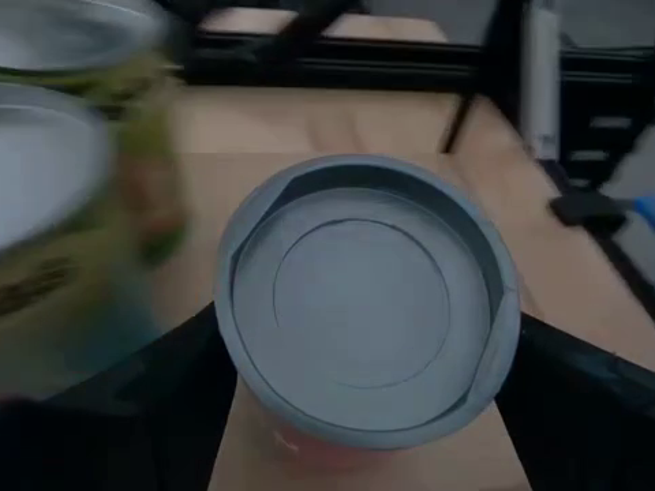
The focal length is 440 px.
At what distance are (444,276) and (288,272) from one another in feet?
0.118

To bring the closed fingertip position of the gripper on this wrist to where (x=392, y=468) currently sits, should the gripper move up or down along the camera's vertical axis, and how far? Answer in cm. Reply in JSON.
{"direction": "down", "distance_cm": 6.1}

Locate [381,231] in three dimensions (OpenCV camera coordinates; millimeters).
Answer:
(13, -3, 107)

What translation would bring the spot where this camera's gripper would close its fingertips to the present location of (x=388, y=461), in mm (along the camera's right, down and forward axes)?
(12, 59, 50)

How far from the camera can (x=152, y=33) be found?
15.2cm

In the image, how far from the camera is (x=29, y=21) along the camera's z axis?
151 mm

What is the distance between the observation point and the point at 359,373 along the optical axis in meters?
0.093

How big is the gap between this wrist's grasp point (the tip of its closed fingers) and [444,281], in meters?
0.021

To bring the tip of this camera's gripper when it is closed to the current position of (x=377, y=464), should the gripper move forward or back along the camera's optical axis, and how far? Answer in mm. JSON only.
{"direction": "forward", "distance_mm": 49}

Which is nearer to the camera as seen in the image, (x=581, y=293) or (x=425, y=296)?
(x=425, y=296)

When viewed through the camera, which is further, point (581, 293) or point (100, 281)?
point (581, 293)

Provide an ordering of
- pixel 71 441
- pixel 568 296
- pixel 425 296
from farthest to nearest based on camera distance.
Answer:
pixel 568 296, pixel 425 296, pixel 71 441

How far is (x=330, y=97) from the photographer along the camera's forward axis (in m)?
0.412

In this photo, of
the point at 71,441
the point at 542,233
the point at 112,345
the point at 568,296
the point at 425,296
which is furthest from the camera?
the point at 542,233

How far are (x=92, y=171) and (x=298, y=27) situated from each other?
35.1 centimetres

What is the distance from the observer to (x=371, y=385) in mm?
91

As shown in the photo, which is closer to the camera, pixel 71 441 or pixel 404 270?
pixel 71 441

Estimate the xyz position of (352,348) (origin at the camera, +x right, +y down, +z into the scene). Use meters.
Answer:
(0.005, 0.022, 0.095)

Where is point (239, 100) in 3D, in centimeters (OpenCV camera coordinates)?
(-7.7, -12.8, 38.9)

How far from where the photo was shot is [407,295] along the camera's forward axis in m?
0.102

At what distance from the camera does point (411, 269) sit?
0.104 m

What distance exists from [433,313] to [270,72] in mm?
364

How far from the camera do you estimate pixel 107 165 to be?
4.21 inches

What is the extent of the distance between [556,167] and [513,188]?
0.062 metres

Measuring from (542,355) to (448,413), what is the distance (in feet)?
0.068

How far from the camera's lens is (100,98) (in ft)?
0.459

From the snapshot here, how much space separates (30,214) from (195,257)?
121 mm
